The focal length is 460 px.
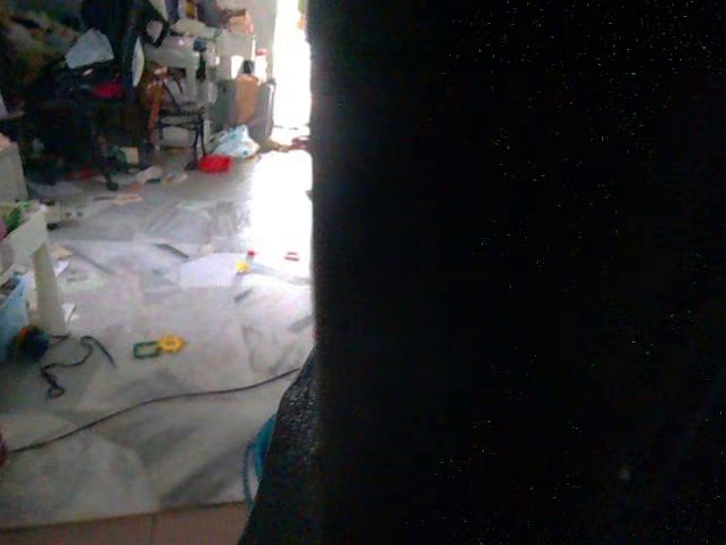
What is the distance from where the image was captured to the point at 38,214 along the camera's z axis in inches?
44.46

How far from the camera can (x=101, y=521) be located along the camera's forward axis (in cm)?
86.9

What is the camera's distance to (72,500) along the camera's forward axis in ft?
2.95

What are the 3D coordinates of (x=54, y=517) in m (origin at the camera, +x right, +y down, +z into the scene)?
(-0.572, 0.453, 0.868)

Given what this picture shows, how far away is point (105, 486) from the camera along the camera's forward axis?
929 mm

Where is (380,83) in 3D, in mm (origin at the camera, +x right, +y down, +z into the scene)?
(2, -22, 53)

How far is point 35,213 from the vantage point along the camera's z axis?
1.13 metres

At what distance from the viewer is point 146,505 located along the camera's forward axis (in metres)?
0.91

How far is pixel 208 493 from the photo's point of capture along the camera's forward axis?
3.089ft

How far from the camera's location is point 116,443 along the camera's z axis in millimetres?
1018

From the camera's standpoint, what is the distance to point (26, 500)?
88.8cm
